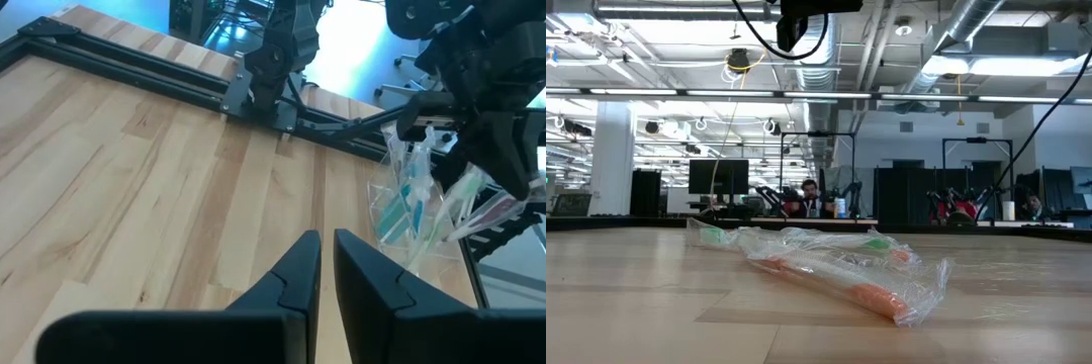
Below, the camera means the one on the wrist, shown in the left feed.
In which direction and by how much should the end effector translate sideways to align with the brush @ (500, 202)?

Right 0.184 meters.

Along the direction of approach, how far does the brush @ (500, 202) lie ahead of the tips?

0.195 meters.

